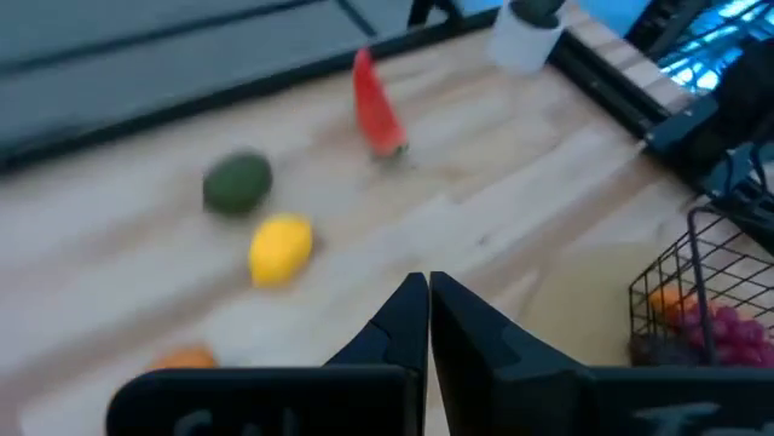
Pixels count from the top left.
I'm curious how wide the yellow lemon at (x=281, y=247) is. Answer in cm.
5.5 cm.

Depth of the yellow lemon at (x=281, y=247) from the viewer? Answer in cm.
34.8 cm.

